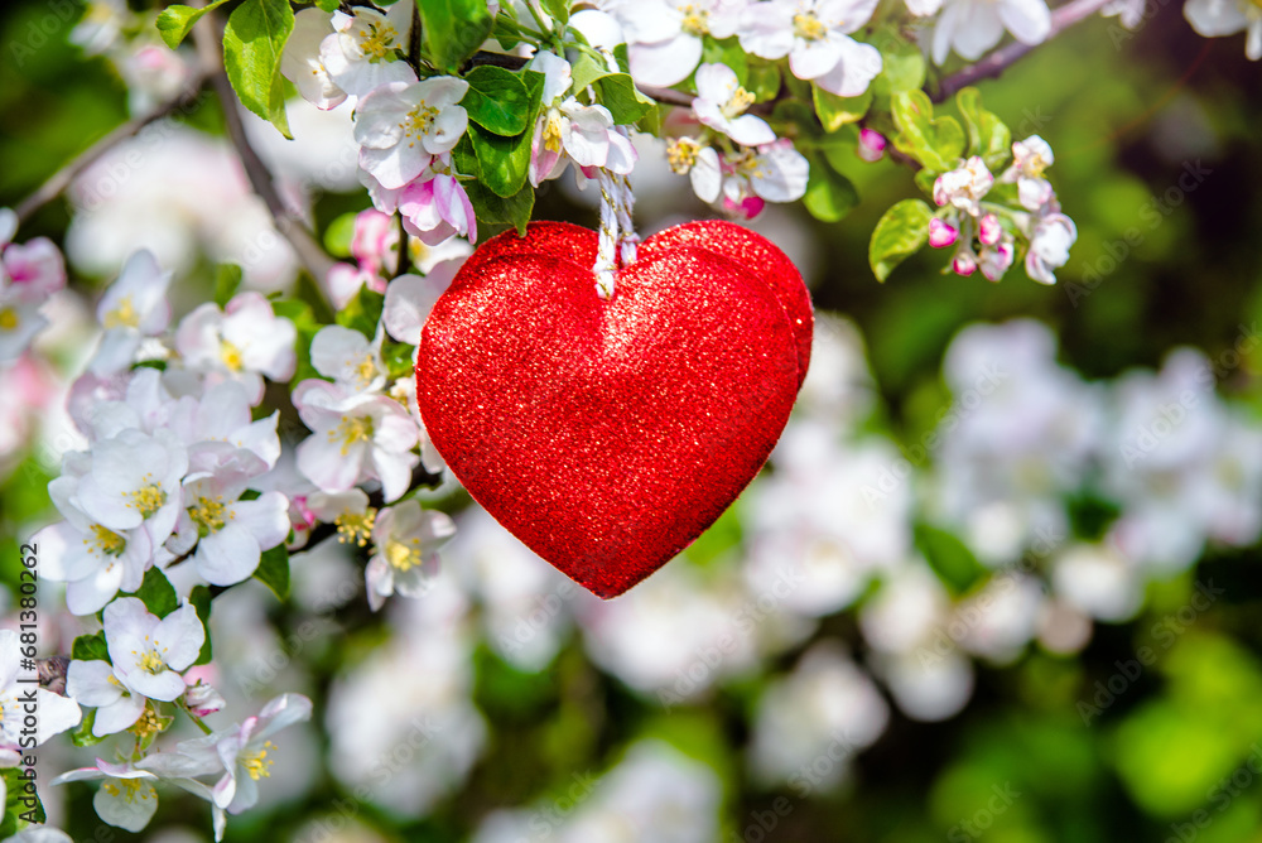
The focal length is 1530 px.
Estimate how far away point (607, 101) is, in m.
0.400
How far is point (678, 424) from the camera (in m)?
0.433
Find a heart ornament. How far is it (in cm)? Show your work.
Location: (613, 388)
Edges: (443, 456), (810, 312)
Size in the image = √((810 - 443)² + (456 - 312)²) = 394 px
Real size ≈ 11.1 cm
Distance = focal length × real size / size in the image = 1530 × 11.1 / 394 = 43.1 cm
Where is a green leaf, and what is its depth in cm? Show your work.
Location: (899, 236)
Edges: (873, 273), (923, 202)
Size in the image = √((923 - 873)² + (273 - 202)²) = 87 px
Real size ≈ 2.6 cm
Distance = focal length × real size / size in the image = 1530 × 2.6 / 87 = 45.7 cm
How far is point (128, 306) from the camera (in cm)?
50.4
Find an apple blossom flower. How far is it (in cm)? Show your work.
Location: (232, 755)
Edges: (177, 783), (311, 709)
Size in the image = √((311 - 177)² + (783 - 709)²) = 153 px
Real size ≈ 4.3 cm
Distance = focal length × real size / size in the image = 1530 × 4.3 / 153 = 43.0 cm
